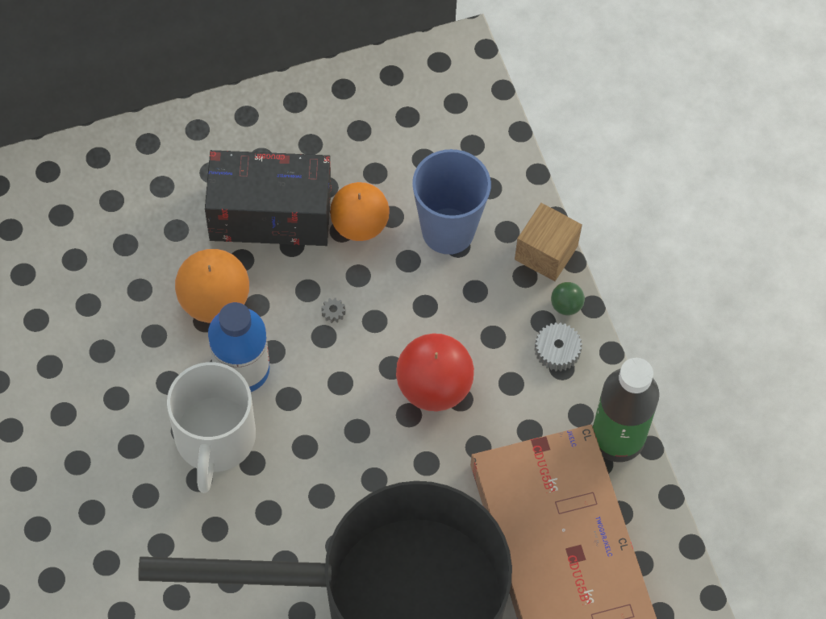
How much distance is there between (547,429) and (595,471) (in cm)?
7.6

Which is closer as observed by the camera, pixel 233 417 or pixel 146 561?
pixel 146 561

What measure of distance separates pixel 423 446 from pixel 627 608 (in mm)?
258

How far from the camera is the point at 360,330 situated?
2.097m

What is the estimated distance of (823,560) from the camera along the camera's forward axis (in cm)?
287.7

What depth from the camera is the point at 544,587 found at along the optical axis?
6.416 feet

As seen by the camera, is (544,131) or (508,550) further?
(544,131)

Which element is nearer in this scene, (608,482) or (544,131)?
(608,482)

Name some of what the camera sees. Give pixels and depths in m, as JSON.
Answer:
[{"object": "cube", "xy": [548, 242], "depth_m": 2.090}, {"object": "gear", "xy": [331, 314], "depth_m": 2.094}]

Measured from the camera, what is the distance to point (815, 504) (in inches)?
114.63

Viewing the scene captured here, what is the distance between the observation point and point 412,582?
1.982 m

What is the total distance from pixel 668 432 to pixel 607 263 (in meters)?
0.275

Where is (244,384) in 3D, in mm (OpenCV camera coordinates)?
(-159, 71, 1978)

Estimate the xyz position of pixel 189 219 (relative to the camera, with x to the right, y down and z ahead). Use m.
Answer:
(-0.229, -0.092, 2.147)

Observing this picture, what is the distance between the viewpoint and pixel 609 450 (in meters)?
2.021

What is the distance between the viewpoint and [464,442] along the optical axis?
2048 mm

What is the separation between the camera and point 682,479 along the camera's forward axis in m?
2.924

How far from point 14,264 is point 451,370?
468mm
